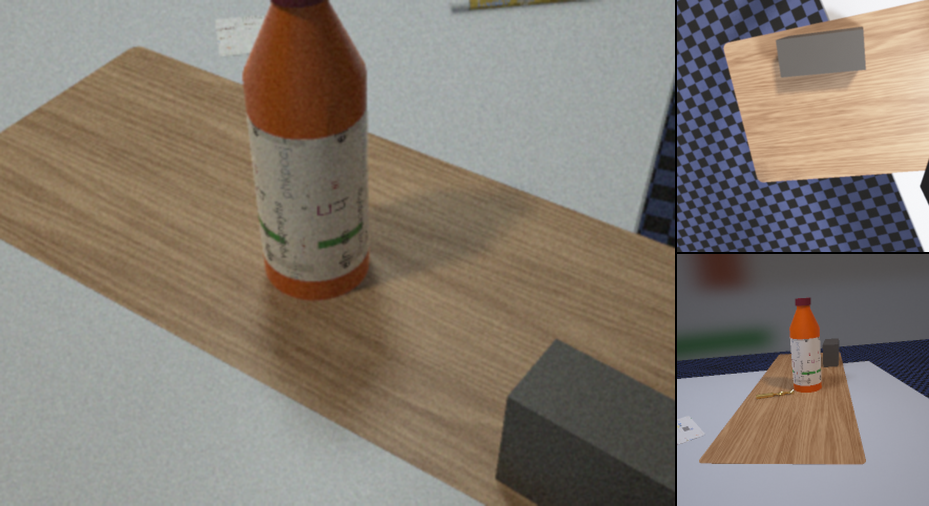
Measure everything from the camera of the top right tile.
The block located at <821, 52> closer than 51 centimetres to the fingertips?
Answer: yep
